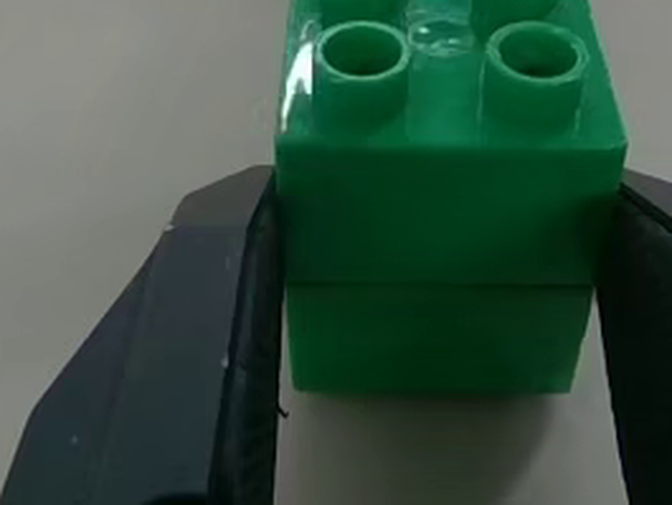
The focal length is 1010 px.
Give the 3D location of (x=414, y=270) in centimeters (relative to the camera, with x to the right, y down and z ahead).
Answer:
(0.8, 0.2, 10.2)

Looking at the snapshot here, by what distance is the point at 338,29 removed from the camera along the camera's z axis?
93 millimetres

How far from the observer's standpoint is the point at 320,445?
107 mm

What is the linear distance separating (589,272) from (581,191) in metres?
0.012

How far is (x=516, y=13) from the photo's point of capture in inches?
3.89

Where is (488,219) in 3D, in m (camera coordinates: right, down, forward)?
(0.014, -0.003, 0.095)

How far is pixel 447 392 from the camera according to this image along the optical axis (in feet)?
0.353

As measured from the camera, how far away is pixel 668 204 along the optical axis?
85 millimetres

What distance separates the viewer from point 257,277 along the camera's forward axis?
0.081 m

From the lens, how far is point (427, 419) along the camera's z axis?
10.7cm

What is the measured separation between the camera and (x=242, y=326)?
73 mm

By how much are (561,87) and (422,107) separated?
1.3 centimetres

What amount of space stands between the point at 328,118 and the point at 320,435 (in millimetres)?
35

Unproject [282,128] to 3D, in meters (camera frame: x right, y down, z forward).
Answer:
(-0.005, -0.011, 0.091)

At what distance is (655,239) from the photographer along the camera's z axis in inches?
3.29
